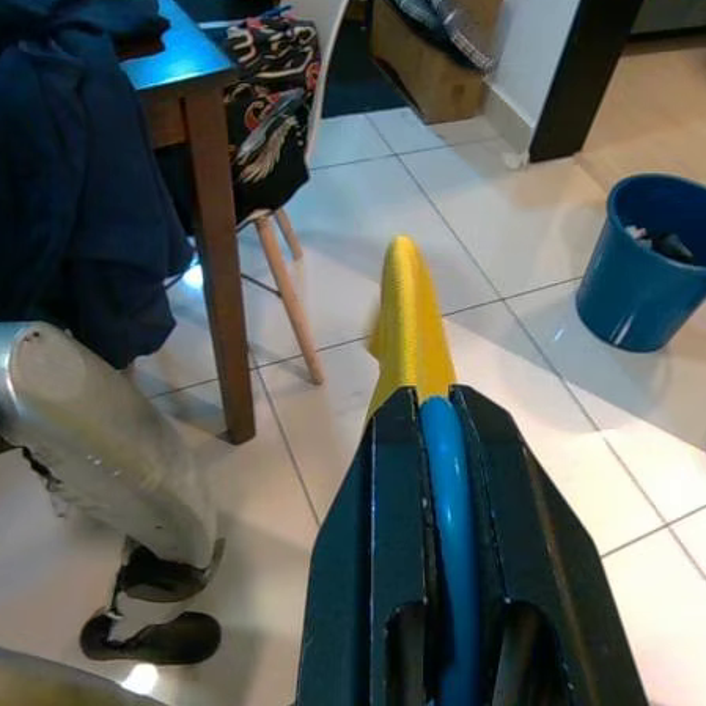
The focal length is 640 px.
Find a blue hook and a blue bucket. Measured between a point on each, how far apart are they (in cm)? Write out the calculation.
Blue hook: pixel (444, 488), depth ~ 7.9 cm
Blue bucket: pixel (667, 264), depth ~ 112.7 cm
Difference in the image plane ~ 52.2 cm
Depth difference = 112.7 - 7.9 = 104.8 cm
Straight-line distance = sqrt(difference in the image plane**2 + depth difference**2) = sqrt(52.2**2 + 104.8**2) = 117.1 cm
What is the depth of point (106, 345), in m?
0.711
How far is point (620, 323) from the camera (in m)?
1.292
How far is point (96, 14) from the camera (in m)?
0.604
